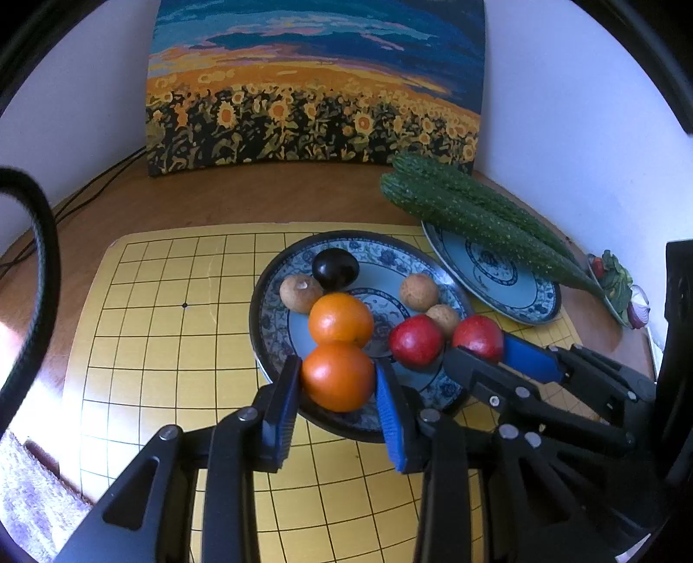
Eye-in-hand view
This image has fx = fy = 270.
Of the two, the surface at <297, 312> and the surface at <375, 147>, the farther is the surface at <375, 147>.
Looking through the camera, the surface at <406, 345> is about 134 millimeters away.
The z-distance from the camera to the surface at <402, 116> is 299 millimeters.
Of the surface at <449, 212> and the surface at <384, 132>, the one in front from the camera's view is the surface at <449, 212>.
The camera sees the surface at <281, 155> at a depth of 289 millimeters.
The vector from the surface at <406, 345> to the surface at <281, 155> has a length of 271 millimeters.
